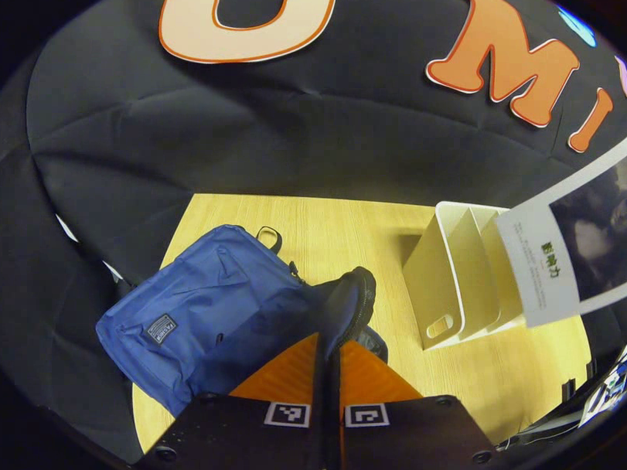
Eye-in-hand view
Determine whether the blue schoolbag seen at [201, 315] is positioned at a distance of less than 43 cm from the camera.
yes

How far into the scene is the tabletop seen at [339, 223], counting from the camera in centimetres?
As far as I can tell, the tabletop seen at [339, 223] is 60.2 cm from the camera.

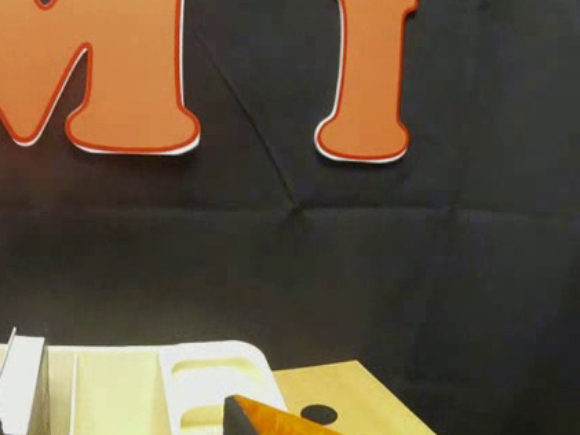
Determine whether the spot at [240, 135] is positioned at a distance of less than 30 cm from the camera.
no

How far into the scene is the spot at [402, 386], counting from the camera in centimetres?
As far as I can tell, the spot at [402, 386] is 80.3 cm from the camera.

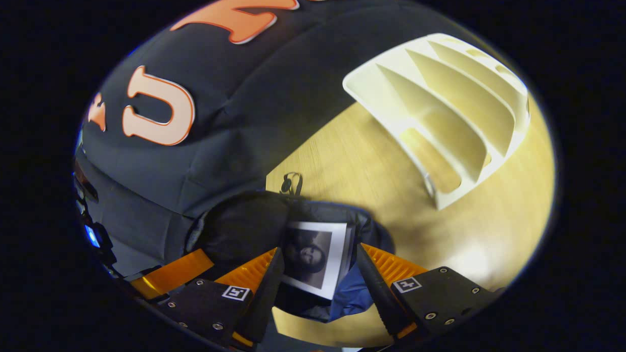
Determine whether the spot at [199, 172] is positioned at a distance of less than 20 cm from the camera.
no

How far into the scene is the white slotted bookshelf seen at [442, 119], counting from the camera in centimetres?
As far as I can tell, the white slotted bookshelf seen at [442, 119] is 20.2 cm from the camera.

